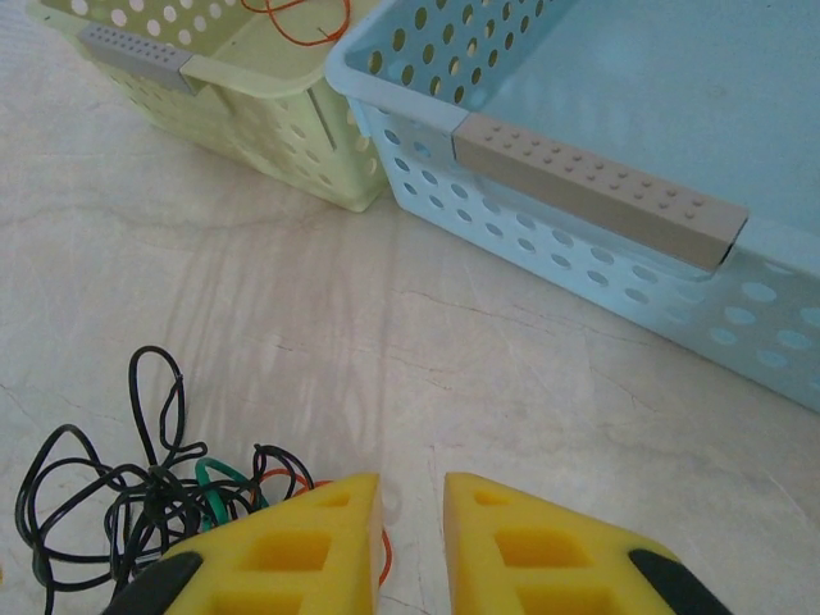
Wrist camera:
Q: Which half of the photo could you skip when looking for the part of the yellow-green basket seen at (209,69), left or right? Format: JSON
A: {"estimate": "right"}
Q: To blur out the part of the light blue basket seen at (696,92) for privacy, which half of the image should I blur, left or right? Format: JSON
A: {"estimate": "right"}
Q: Starting at the middle of the photo, does the path to the light blue basket seen at (696,92) head away from or towards the left border? Format: JSON
A: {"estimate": "away from"}
